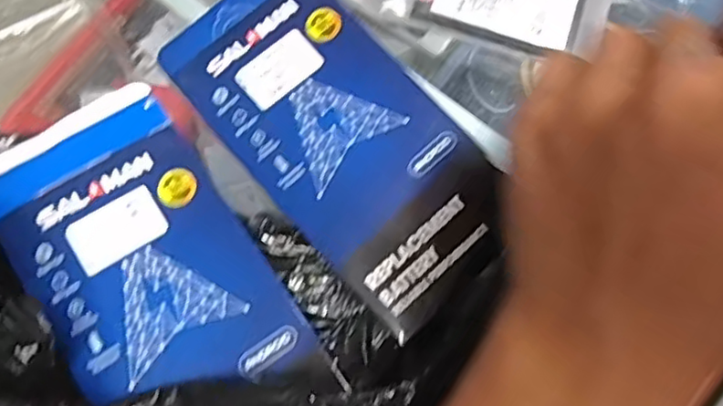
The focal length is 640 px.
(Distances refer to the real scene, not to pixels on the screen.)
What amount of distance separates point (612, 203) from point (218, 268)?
0.547 feet

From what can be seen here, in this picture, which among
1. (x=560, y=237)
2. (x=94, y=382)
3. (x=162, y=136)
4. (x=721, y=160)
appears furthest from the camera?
(x=162, y=136)

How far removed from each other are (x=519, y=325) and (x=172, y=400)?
0.139m

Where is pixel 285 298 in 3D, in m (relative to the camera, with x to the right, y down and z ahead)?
(-0.032, 0.040, 0.273)

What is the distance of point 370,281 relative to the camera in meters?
0.276

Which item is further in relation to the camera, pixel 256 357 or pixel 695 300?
pixel 256 357

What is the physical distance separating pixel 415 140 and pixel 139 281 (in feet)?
0.434

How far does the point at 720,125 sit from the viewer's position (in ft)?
0.482

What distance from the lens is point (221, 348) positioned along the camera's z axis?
26.4 centimetres

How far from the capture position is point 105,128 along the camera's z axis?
282 millimetres

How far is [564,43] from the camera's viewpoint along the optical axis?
0.303m

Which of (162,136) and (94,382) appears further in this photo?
(162,136)

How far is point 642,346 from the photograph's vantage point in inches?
6.52

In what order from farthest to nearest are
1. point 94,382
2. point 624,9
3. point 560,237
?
point 624,9 > point 94,382 > point 560,237

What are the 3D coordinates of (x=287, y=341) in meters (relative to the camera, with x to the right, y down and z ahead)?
(-0.031, 0.056, 0.268)

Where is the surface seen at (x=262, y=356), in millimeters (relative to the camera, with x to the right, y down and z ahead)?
(-40, 62, 265)

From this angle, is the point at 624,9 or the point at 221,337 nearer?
the point at 221,337

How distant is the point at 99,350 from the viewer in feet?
0.845

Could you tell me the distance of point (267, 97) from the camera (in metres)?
0.290

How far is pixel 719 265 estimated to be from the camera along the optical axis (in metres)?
0.157

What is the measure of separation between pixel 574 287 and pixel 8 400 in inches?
7.03

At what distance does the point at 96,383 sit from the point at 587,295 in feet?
0.622

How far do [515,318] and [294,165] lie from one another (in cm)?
13.6
